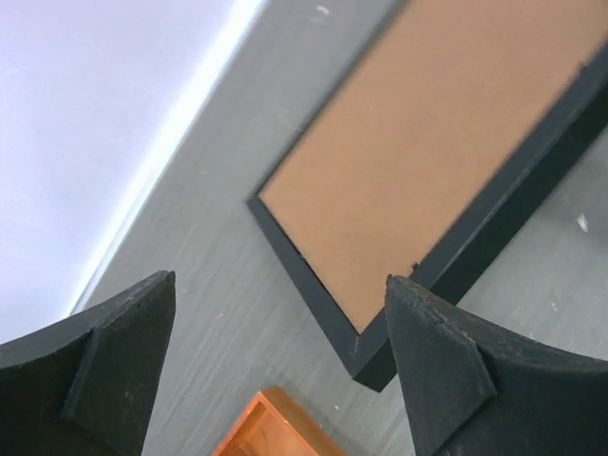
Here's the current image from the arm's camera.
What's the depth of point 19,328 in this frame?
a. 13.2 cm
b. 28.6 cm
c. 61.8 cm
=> c. 61.8 cm
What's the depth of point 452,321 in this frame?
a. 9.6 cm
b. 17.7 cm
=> a. 9.6 cm
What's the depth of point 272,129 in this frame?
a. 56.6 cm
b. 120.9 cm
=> a. 56.6 cm
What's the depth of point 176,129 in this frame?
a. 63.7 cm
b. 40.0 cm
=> a. 63.7 cm
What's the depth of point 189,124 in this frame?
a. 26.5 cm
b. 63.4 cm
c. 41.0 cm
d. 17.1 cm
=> b. 63.4 cm
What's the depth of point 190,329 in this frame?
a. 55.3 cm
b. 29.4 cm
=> a. 55.3 cm
